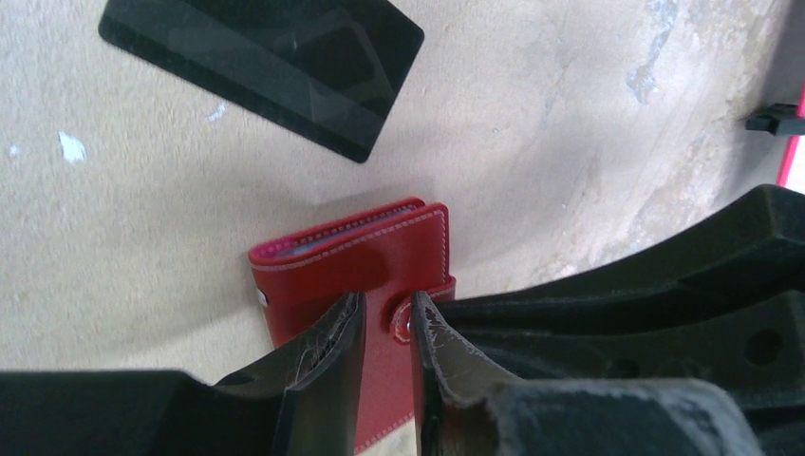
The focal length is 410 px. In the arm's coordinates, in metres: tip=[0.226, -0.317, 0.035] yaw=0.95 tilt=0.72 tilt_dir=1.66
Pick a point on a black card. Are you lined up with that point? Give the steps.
Black card: at (303, 59)
Where the gripper would land if it went straight down: (372, 287)
Gap right in the picture: about -0.016 m
Gap up in the picture: about 0.081 m
Picture right, in the arm's axes = (cos(yaw), sin(yaw)) = (cos(0.95), sin(0.95)) = (0.582, 0.813)
Picture up, in the arm's axes = (-sin(yaw), cos(yaw)) = (-0.813, 0.582)
Move = gap right * picture right + gap up * picture up = -0.016 * (0.582, 0.813) + 0.081 * (-0.813, 0.582) = (-0.075, 0.034) m
New position = tip + move = (0.226, -0.317) + (-0.075, 0.034) = (0.151, -0.283) m
Distance to move = sqrt((-0.075)^2 + 0.034^2) = 0.082 m
Lined up (within 0.02 m)? 0.082 >= 0.02, so no
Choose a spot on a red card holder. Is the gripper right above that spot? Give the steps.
Red card holder: at (376, 252)
Where the gripper would land if it went straight down: (372, 287)
Gap right in the picture: about 0.002 m
Gap up in the picture: about 0.015 m
Picture right, in the arm's axes = (cos(yaw), sin(yaw)) = (cos(0.95), sin(0.95)) = (0.582, 0.813)
Picture up, in the arm's axes = (-sin(yaw), cos(yaw)) = (-0.813, 0.582)
Move = gap right * picture right + gap up * picture up = 0.002 * (0.582, 0.813) + 0.015 * (-0.813, 0.582) = (-0.011, 0.010) m
New position = tip + move = (0.226, -0.317) + (-0.011, 0.010) = (0.215, -0.307) m
Distance to move = sqrt((-0.011)^2 + 0.010^2) = 0.015 m
Lined up (within 0.02 m)? 0.015 < 0.02, so yes
